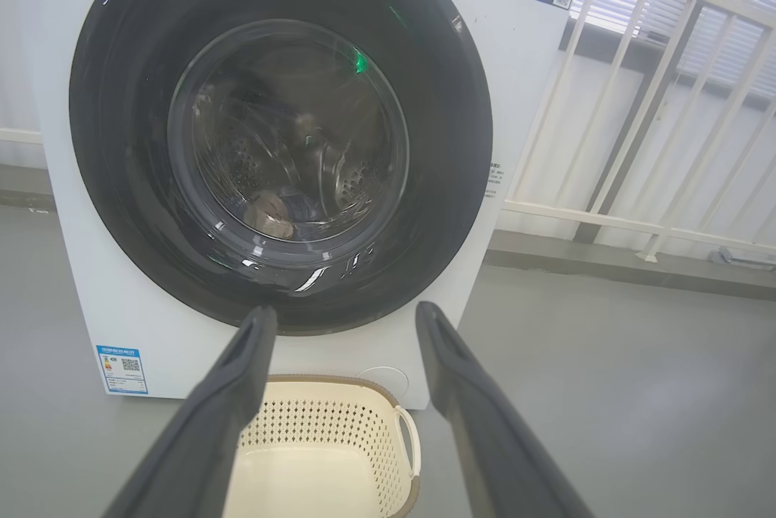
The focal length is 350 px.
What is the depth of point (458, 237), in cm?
43.8
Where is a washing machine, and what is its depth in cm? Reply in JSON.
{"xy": [284, 135], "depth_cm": 44.7}
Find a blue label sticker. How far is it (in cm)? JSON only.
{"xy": [121, 360], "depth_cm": 54.9}
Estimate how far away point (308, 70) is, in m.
0.393
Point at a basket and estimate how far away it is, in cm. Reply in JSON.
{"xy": [322, 461], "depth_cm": 55.8}
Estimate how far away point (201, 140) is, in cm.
43.0
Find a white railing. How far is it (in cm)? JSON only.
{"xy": [660, 173], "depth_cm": 130.4}
